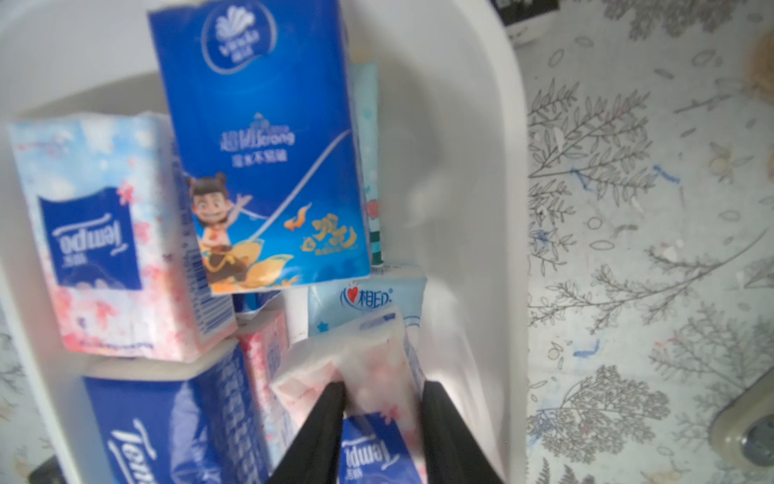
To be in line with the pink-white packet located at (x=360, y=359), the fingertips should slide 0.008 m left.
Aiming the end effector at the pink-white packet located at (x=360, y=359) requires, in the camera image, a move up.
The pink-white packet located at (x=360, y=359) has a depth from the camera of 0.086 m.
